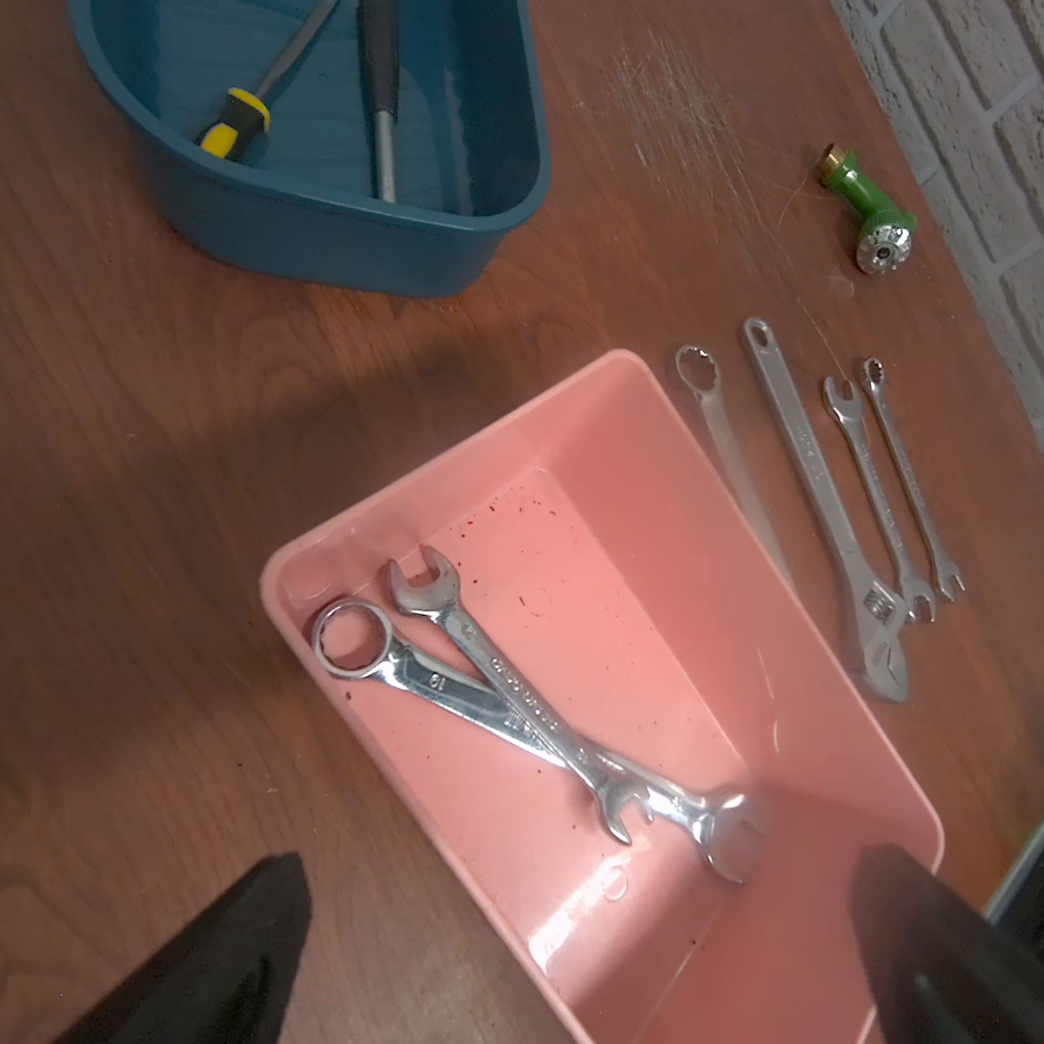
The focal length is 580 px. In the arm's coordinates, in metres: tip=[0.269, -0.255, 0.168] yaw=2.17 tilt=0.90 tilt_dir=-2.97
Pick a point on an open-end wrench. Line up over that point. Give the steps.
Open-end wrench: at (949, 578)
Where the gripper would land: (407, 789)
Offset right in the picture: about 0.372 m
Offset up in the picture: about 0.117 m
Picture right, in the arm's axes = (cos(yaw), sin(yaw)) = (cos(2.17), sin(2.17)) = (-0.564, 0.826)
Picture up, in the arm's axes = (-sin(yaw), cos(yaw)) = (-0.826, -0.564)
Move = offset right * picture right + offset up * picture up = 0.372 * (-0.564, 0.826) + 0.117 * (-0.826, -0.564) = (-0.306, 0.241) m
New position = tip + move = (0.269, -0.255) + (-0.306, 0.241) = (-0.037, -0.014) m
Distance to move = sqrt((-0.306)^2 + 0.241^2) = 0.390 m
Lined up before the move (within 0.02 m)? 0.390 >= 0.02, so no
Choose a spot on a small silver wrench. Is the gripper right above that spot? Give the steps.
Small silver wrench: at (712, 404)
Where the gripper would land: (407, 789)
Offset right in the picture: about 0.162 m
Offset up in the picture: about 0.196 m
Picture right, in the arm's axes = (cos(yaw), sin(yaw)) = (cos(2.17), sin(2.17)) = (-0.564, 0.826)
Picture up, in the arm's axes = (-sin(yaw), cos(yaw)) = (-0.826, -0.564)
Move = offset right * picture right + offset up * picture up = 0.162 * (-0.564, 0.826) + 0.196 * (-0.826, -0.564) = (-0.253, 0.023) m
New position = tip + move = (0.269, -0.255) + (-0.253, 0.023) = (0.016, -0.232) m
Distance to move = sqrt((-0.253)^2 + 0.023^2) = 0.254 m
Lined up (within 0.02 m)? 0.254 >= 0.02, so no
